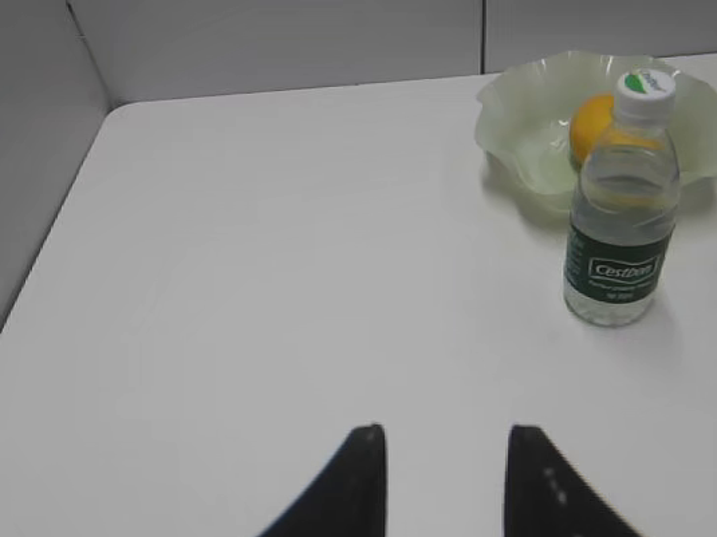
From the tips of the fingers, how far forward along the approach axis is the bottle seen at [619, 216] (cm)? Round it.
About 28 cm along the axis.
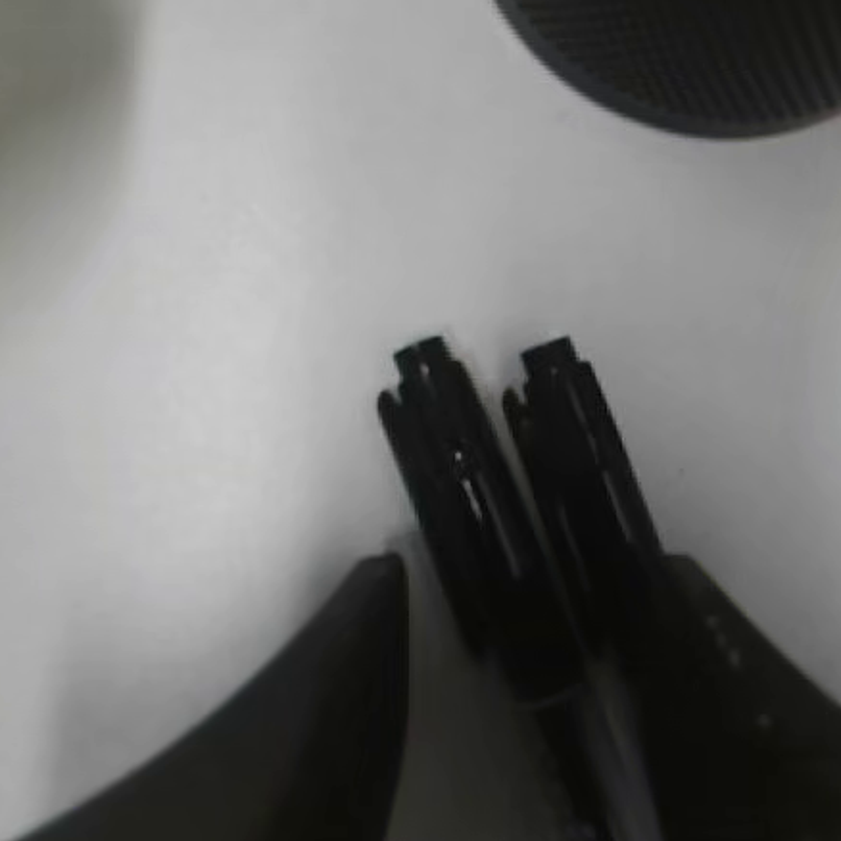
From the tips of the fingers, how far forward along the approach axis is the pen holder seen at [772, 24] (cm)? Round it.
About 1 cm along the axis.
